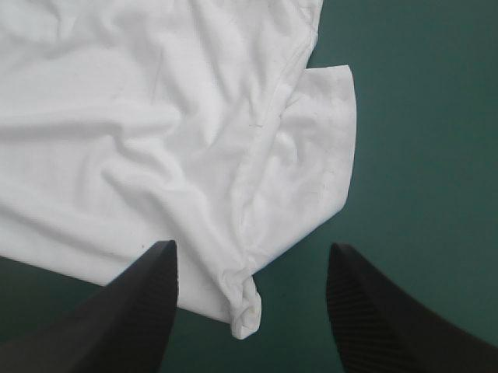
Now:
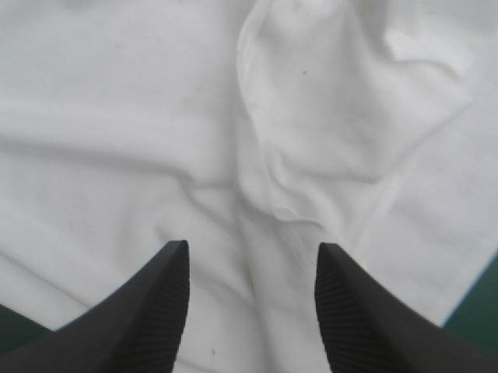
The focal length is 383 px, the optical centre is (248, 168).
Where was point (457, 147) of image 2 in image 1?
[251, 100]
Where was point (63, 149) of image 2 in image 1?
[46, 137]
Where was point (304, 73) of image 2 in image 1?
[177, 77]
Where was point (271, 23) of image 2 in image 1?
[159, 57]
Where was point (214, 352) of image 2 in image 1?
[143, 251]
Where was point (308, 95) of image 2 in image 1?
[180, 86]
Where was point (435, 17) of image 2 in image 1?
[229, 46]
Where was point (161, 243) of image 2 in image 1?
[106, 183]
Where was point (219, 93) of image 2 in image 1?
[136, 92]
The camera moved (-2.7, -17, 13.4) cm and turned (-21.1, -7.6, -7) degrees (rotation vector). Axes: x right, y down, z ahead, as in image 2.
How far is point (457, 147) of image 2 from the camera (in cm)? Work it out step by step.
Same point in image 1: (251, 100)
Lens distortion: small
Without the rotation = (251, 100) rotated by (21.1, 7.6, 7) degrees = (326, -61)
Shift in y = -61 - 147 = -208 px
Pixels from centre = -61 - 168 = -229 px
Depth = (focal length × move down - pixels from centre × move ahead) / shift = (383 × (-17) - (-229) × 13.4) / (-208) = (-6511 - (-3068.6)) / (-208) = -3442.4 / (-208) = 16.6 cm
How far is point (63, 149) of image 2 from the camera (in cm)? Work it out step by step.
Same point in image 1: (46, 137)
Lens distortion: small
Without the rotation = (46, 137) rotated by (21.1, 7.6, 7) degrees = (103, -33)
Shift in y = -33 - 149 = -182 px
Pixels from centre = -33 - 168 = -201 px
Depth = (focal length × move down - pixels from centre × move ahead) / shift = (383 × (-17) - (-201) × 13.4) / (-182) = (-6511 - (-2693.4)) / (-182) = -3817.6 / (-182) = 21.0 cm
